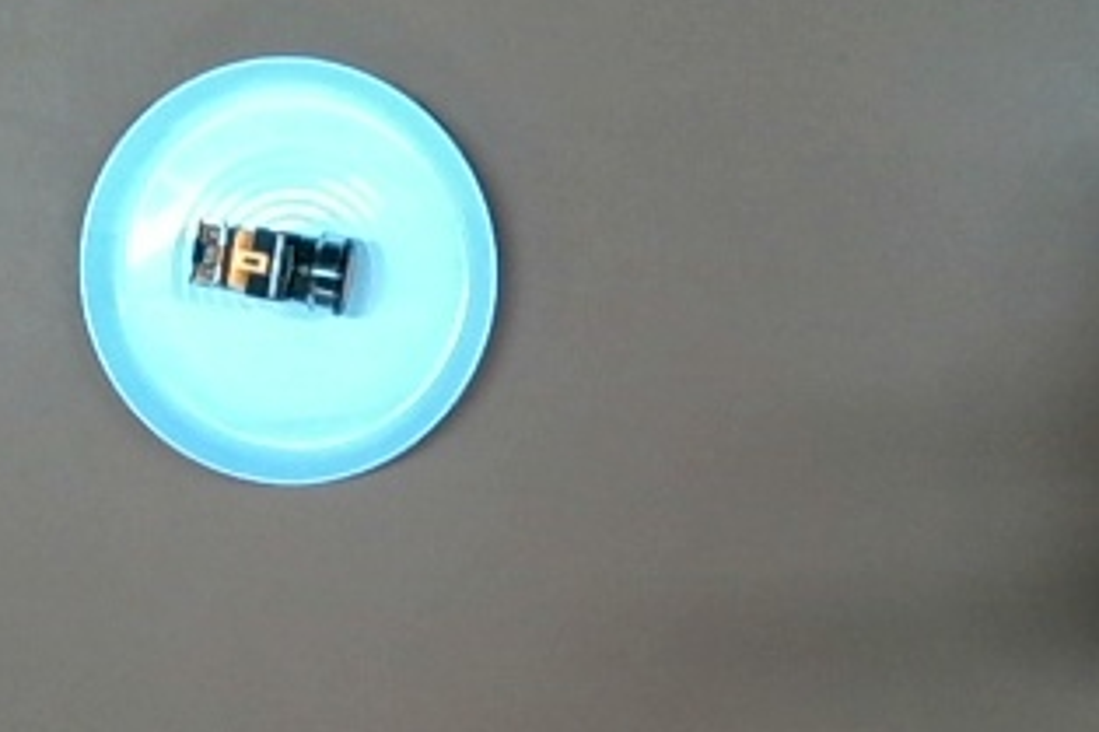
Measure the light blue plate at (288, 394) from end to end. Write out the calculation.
Actual size ≈ 18.5 cm
Edge pixels: (288, 61), (288, 485)
Size in pixels = 485 − 61 = 424 px
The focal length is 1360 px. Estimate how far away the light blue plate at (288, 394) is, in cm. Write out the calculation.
Depth = focal length × actual size ÷ size in pixels = 1360 × 18.5 ÷ 424 = 59.3 cm
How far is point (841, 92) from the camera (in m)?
0.588
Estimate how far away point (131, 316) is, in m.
0.612
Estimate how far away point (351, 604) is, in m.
0.638
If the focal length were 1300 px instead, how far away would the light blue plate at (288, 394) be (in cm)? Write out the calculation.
Depth = focal length × actual size ÷ size in pixels = 1300 × 18.5 ÷ 424 = 56.7 cm
